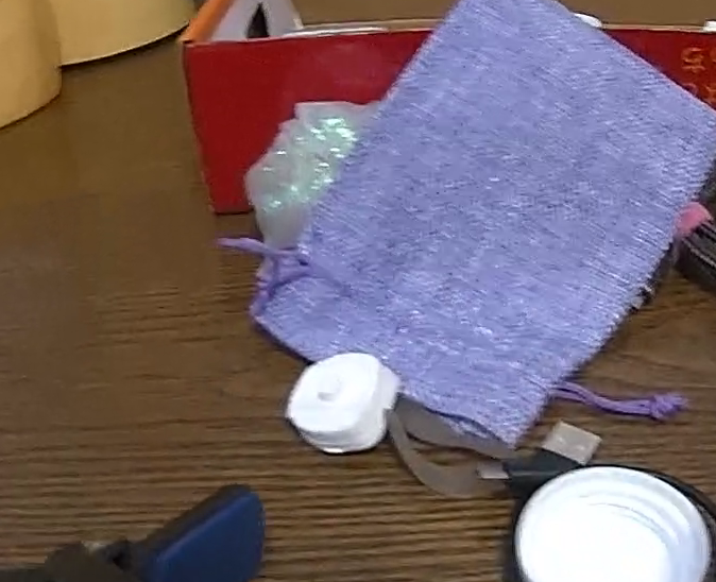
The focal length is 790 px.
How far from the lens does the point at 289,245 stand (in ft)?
0.797

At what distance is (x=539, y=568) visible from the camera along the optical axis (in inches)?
6.09

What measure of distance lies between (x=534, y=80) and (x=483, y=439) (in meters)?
0.113

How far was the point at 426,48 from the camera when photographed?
236mm

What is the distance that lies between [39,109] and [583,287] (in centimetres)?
35.0

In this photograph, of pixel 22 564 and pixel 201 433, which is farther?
pixel 201 433

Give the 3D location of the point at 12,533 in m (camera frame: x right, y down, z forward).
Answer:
(-0.096, 0.063, 0.192)

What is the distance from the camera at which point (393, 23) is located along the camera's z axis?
48.1 centimetres

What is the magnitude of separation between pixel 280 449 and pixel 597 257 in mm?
110

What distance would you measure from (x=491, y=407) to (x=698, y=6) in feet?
1.273

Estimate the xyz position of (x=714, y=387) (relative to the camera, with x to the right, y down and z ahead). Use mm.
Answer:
(102, 28, 209)

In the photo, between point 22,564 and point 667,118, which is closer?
point 22,564

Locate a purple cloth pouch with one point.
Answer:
[494,202]

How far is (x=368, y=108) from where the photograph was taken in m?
0.252

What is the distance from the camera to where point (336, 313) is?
232 millimetres

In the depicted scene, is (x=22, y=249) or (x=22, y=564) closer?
(x=22, y=564)

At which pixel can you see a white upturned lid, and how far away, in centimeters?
(616, 563), 15.3 centimeters

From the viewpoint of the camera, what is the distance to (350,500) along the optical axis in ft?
0.631

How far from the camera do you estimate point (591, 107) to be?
0.772ft
